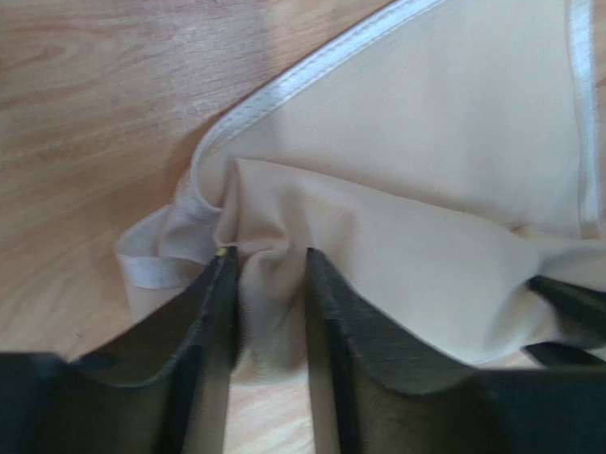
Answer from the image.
1. Where's the cloth at pixel (404, 158) relative to the claw, left or right?
right
2. How far away does the cloth at pixel (404, 158) sit from the point where this was shot?
roughly 18.4 centimeters
